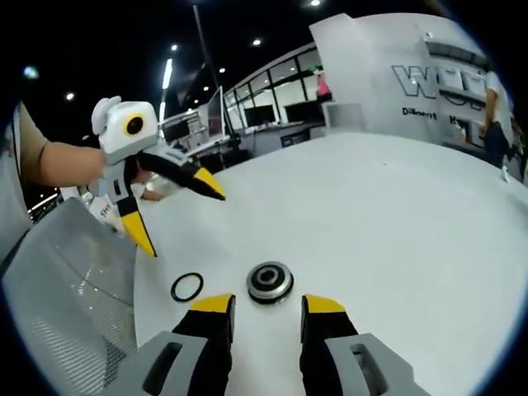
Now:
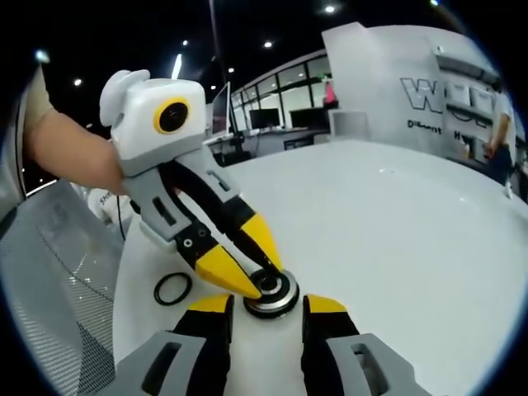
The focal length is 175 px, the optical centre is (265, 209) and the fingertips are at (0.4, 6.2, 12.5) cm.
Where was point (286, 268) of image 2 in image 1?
[281, 262]
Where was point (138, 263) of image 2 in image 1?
[152, 265]
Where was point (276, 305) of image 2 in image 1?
[274, 292]
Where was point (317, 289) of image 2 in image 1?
[315, 290]
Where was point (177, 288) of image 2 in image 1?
[192, 286]
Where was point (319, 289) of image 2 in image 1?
[317, 290]
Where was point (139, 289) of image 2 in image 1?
[156, 288]
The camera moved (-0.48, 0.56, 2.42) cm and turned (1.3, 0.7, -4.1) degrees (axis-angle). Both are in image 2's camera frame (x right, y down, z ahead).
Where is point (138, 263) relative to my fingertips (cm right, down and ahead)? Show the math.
Same point in image 1: (152, 265)
Lens distortion: too large to triangulate
Estimated depth ≈ 18.6 cm
Right of the camera ≈ -17.7 cm
Down from the camera ≈ 7.4 cm
From the fingertips = (right, down, depth) - fingertips = (-17.7, 7.4, 18.6) - (0.4, 6.2, 12.5) = (-18.1, 1.2, 6.1) cm
Between the fingers? no
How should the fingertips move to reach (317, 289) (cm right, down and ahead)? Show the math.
Same point in image 1: (315, 290)
Lens distortion: too large to triangulate
Estimated depth ≈ 13.2 cm
Right of the camera ≈ 4.3 cm
Down from the camera ≈ 6.8 cm
From the fingertips = (right, down, depth) - fingertips = (4.3, 6.8, 13.2) - (0.4, 6.2, 12.5) = (3.9, 0.6, 0.7) cm
Between the fingers? maybe
